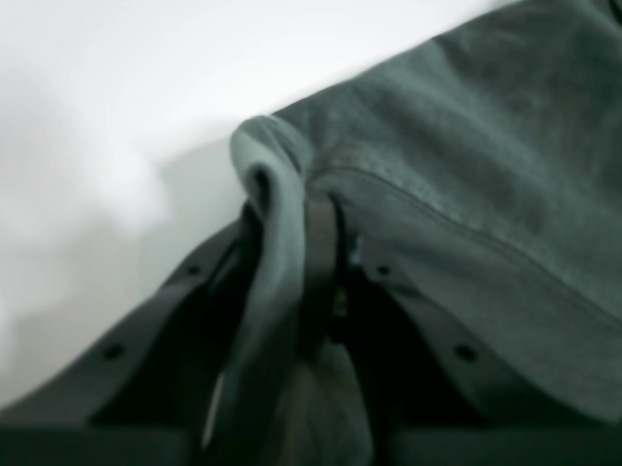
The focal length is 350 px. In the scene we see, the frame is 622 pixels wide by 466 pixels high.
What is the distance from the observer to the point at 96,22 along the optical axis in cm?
12.9

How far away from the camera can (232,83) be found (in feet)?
0.413

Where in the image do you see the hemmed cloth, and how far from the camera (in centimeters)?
(488,162), 14.2 centimeters

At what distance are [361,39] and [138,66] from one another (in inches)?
3.31

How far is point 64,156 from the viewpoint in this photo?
0.115 metres

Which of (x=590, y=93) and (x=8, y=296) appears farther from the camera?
(x=590, y=93)

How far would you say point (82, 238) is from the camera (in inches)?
4.29

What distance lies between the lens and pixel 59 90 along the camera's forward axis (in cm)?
12.1

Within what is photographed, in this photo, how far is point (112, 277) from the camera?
4.19 inches

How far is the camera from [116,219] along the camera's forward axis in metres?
0.111

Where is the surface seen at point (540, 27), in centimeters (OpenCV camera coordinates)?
(10.0, -9.0, 15.8)

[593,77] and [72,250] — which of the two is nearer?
[72,250]

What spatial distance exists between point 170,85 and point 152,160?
0.030m

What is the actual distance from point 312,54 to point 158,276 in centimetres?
9.6

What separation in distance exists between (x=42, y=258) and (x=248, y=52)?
10.0cm

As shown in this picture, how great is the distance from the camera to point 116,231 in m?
0.110

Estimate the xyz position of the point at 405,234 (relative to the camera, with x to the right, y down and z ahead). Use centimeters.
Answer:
(3.5, 0.1, 13.4)
